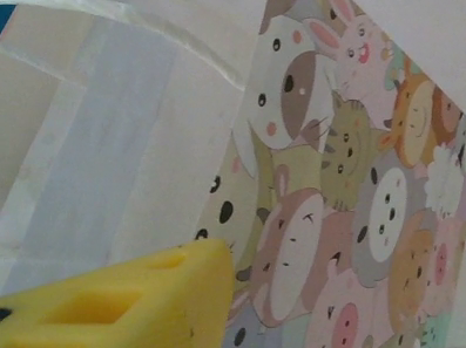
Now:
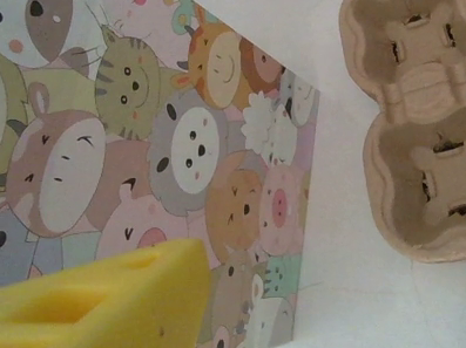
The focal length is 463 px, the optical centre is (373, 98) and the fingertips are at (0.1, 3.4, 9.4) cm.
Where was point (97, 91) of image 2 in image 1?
[322, 164]
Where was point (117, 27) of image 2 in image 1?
[344, 90]
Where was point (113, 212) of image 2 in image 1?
[321, 291]
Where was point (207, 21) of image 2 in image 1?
[411, 73]
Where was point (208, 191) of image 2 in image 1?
[392, 257]
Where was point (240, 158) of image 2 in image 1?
[420, 218]
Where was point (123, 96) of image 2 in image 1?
[340, 165]
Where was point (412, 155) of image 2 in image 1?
out of view
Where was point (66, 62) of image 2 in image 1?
[304, 138]
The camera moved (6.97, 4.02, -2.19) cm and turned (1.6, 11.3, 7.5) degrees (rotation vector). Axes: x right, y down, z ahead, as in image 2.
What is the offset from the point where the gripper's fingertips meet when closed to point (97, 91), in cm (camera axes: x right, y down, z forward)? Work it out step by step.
In image 1: (322, 164)
Lens distortion: small
With the camera's turn undone = (322, 164) rotated by (-1.6, -11.3, -7.5) degrees = (237, 193)
Disparity in x = 237 − 97 = 140 px
Pixels from centre = 237 − 373 = -136 px
Depth = (focal length × move right − pixels from centre × move ahead) ÷ disparity = (463 × 6.97 − (-136) × (-2.19)) ÷ 140 = (3227.11 − 297.84) ÷ 140 = 2929.27 ÷ 140 = 20.9 cm
Right of the camera = (x − centre x) × depth ÷ focal length = (97 − 373) × 20.9 ÷ 463 = -12.5 cm
Down from the camera = (y − centre y) × depth ÷ focal length = (91 − 98) × 20.9 ÷ 463 = -0.3 cm
From the fingertips = (right, down, depth) − fingertips = (-12.5, -0.3, 20.9) − (0.1, 3.4, 9.4) = (-12.6, -3.7, 11.5) cm
Between the fingers? no
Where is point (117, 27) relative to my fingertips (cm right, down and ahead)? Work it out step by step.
In image 1: (344, 90)
Lens distortion: small
With the camera's turn undone = (344, 90) rotated by (-1.6, -11.3, -7.5) degrees = (250, 113)
Disparity in x = 250 − 117 = 133 px
Pixels from centre = 250 − 373 = -123 px
Depth = (focal length × move right − pixels from centre × move ahead) ÷ disparity = (463 × 6.97 − (-123) × (-2.19)) ÷ 133 = (3227.11 − 269.37) ÷ 133 = 2957.74 ÷ 133 = 22.2 cm
Right of the camera = (x − centre x) × depth ÷ focal length = (117 − 373) × 22.2 ÷ 463 = -12.3 cm
Down from the camera = (y − centre y) × depth ÷ focal length = (27 − 98) × 22.2 ÷ 463 = -3.4 cm
From the fingertips = (right, down, depth) − fingertips = (-12.3, -3.4, 22.2) − (0.1, 3.4, 9.4) = (-12.4, -6.8, 12.8) cm
Between the fingers? no
